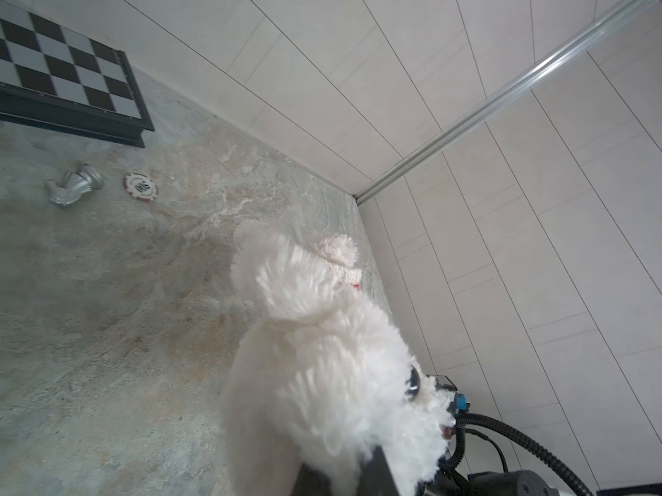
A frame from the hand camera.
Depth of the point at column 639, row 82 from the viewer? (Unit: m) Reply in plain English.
The point at column 639, row 82 lies at roughly 0.601m from the camera.
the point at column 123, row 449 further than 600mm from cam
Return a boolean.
False
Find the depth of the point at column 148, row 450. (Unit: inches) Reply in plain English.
Measured from the camera, the point at column 148, row 450 is 10.9in away.
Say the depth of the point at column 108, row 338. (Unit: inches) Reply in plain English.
From the lens, the point at column 108, row 338 is about 11.6in away.
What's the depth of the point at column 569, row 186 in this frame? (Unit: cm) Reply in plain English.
Relative to the camera, the point at column 569, row 186 sits at a depth of 64.9cm.
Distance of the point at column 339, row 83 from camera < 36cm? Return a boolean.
False
